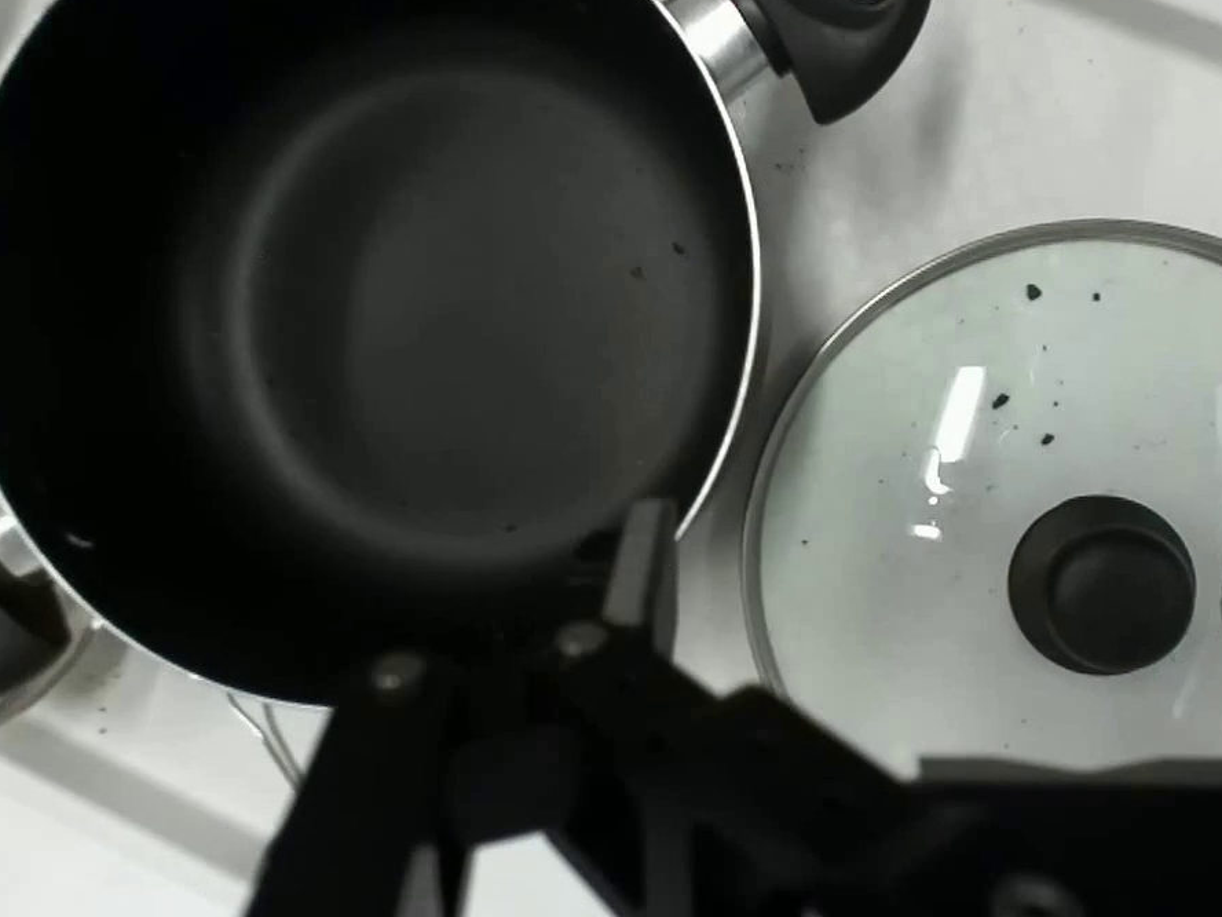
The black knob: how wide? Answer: Maybe 6.3 cm.
